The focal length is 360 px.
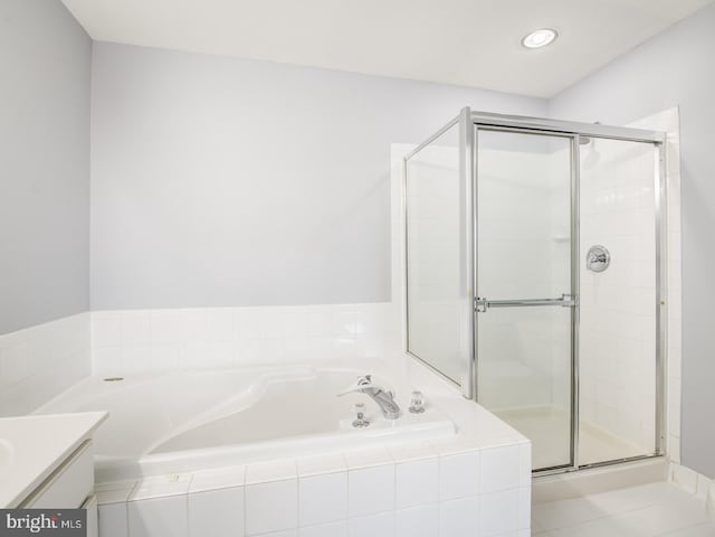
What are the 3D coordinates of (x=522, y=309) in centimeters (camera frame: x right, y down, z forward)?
(83, 20, 181)

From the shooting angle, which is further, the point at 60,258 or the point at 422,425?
the point at 60,258

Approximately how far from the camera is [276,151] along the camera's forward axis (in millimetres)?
2229

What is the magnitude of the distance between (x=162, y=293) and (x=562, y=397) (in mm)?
2267

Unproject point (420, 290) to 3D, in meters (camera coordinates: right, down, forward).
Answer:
(0.40, 0.14, 2.25)

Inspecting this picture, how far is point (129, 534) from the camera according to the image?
986 mm

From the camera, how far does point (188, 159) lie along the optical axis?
212 cm

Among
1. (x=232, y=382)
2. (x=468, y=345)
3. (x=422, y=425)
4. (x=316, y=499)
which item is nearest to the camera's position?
(x=316, y=499)

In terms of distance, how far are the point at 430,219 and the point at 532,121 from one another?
697 mm

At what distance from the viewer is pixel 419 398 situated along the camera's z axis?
150 cm

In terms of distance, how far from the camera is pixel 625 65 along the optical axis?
7.02ft

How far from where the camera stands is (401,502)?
1.14 metres

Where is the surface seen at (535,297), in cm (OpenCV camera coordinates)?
(90, 14, 182)

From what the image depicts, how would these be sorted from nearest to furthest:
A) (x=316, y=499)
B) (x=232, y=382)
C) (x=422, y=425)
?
1. (x=316, y=499)
2. (x=422, y=425)
3. (x=232, y=382)

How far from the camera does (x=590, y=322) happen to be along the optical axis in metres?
2.07

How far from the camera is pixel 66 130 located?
1.78 m

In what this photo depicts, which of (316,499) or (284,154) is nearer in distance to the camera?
(316,499)

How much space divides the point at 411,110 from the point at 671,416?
7.65 feet

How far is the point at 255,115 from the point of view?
2.20 meters

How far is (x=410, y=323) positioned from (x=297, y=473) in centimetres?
143

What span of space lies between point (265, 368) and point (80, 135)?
5.23ft

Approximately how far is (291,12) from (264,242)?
1.21 m

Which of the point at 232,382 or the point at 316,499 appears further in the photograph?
the point at 232,382
